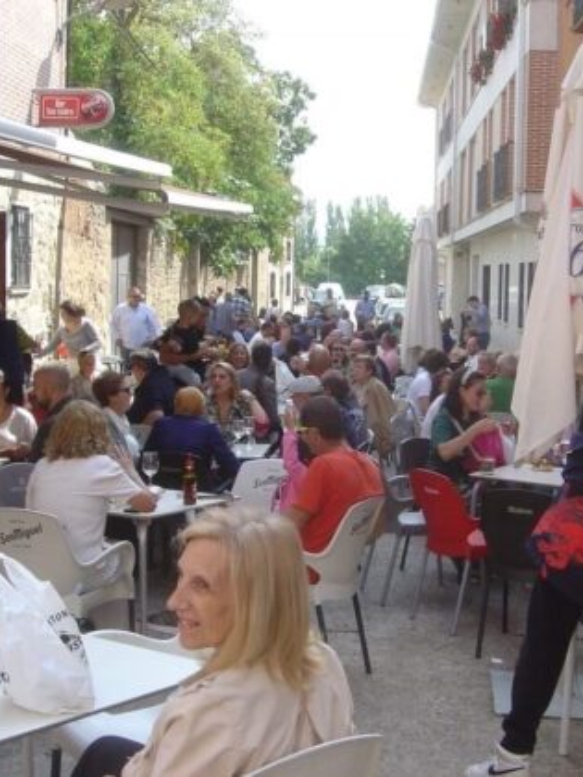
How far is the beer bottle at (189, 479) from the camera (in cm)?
631.6
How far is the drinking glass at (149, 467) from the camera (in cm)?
661.9
